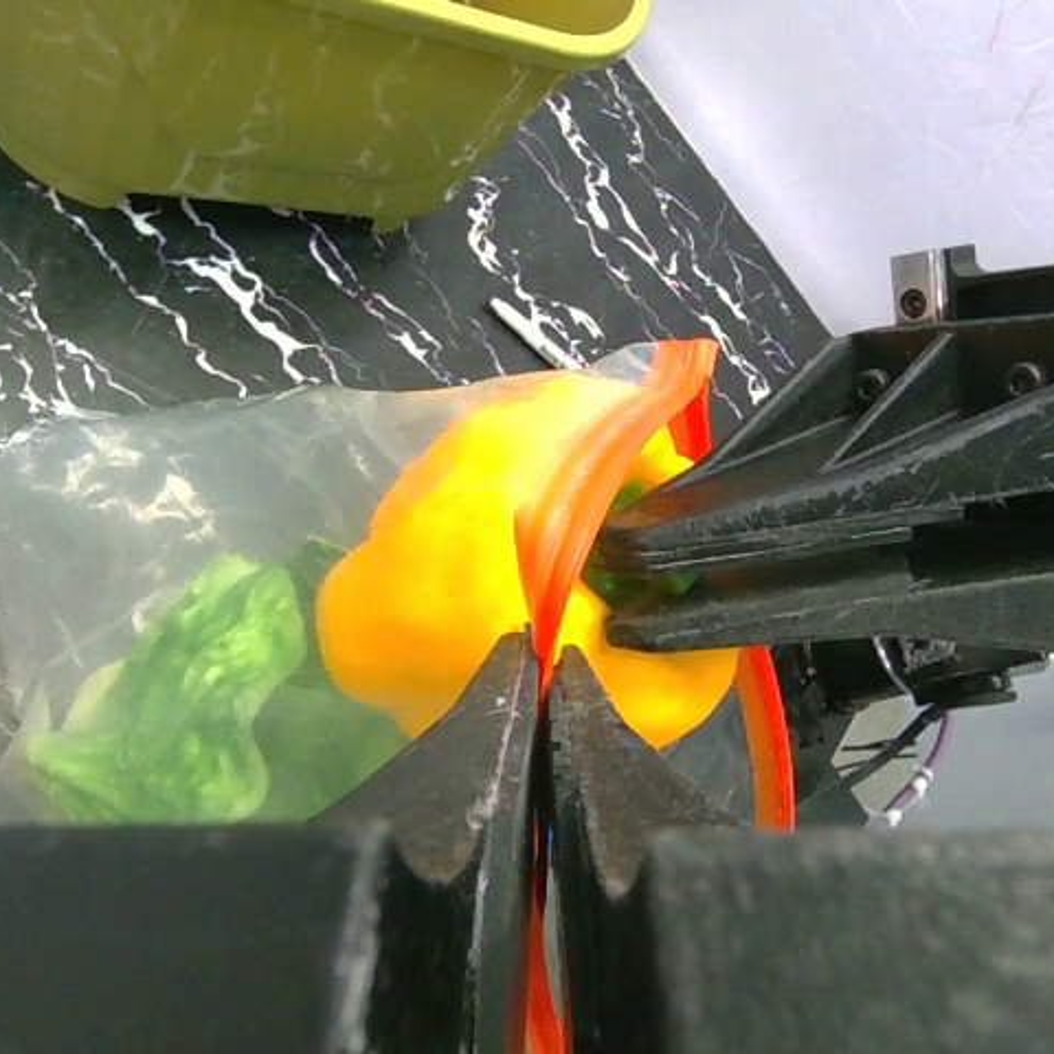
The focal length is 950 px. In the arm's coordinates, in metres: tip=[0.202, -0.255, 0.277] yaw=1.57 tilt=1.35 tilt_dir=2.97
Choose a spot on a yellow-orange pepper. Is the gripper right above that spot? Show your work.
Yellow-orange pepper: pixel (442, 582)
Where the gripper would land: (123, 823)
Offset right in the picture ~ -0.010 m (measured parallel to the ground, though from here the point appears right of the landing spot)
Offset up in the picture ~ 0.014 m
Picture right, in the arm's axes = (cos(yaw), sin(yaw)) = (cos(1.57), sin(1.57)) = (0.001, 1.000)
Picture up, in the arm's axes = (-sin(yaw), cos(yaw)) = (-1.000, 0.001)
Move = offset right * picture right + offset up * picture up = -0.010 * (0.001, 1.000) + 0.014 * (-1.000, 0.001) = (-0.014, -0.010) m
Target = tip + move = (0.202, -0.255) + (-0.014, -0.010) = (0.188, -0.265) m
Distance to move = sqrt((-0.014)**2 + (-0.010)**2) = 0.017 m
Lined up (within 0.02 m)? 0.017 < 0.02, so yes
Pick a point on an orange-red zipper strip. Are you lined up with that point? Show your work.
Orange-red zipper strip: pixel (589, 473)
Where the gripper would land: (123, 823)
Offset right in the picture ~ -0.004 m
Offset up in the picture ~ 0.023 m
Picture right, in the arm's axes = (cos(yaw), sin(yaw)) = (cos(1.57), sin(1.57)) = (0.001, 1.000)
Picture up, in the arm's axes = (-sin(yaw), cos(yaw)) = (-1.000, 0.001)
Move = offset right * picture right + offset up * picture up = -0.004 * (0.001, 1.000) + 0.023 * (-1.000, 0.001) = (-0.023, -0.004) m
Target = tip + move = (0.202, -0.255) + (-0.023, -0.004) = (0.179, -0.259) m
Distance to move = sqrt((-0.023)**2 + (-0.004)**2) = 0.023 m
Lined up (within 0.02 m)? 0.023 >= 0.02, so no
